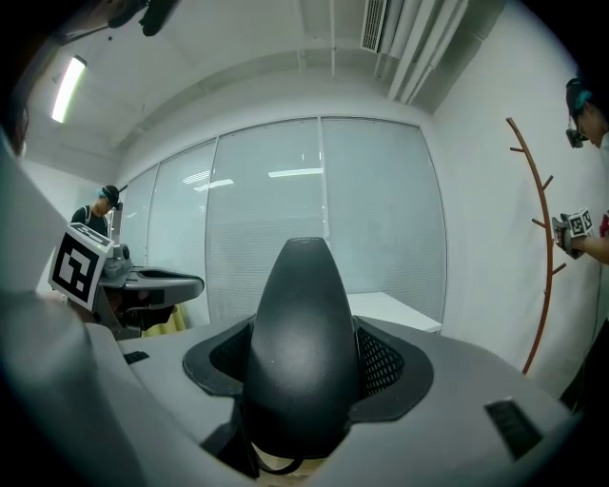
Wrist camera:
Input: which of the spot at (362, 330) and the spot at (210, 143) does the camera see from farther away
Output: spot at (210, 143)
Input: Measure the spot at (336, 192) to the spot at (362, 330), straight line. (Unit: cm) Just the number.
Output: 108.9
Input: How far is the spot at (381, 194) from me, looking through this camera? (Unit: cm) Just the number.
Output: 101.8
Input: Checking: how far is the spot at (212, 252) from the spot at (210, 143)? (Unit: cm) Just the number.
Output: 119.0
Input: Camera distance of the spot at (315, 117)? (Unit: cm) Just the number.
Output: 110.3
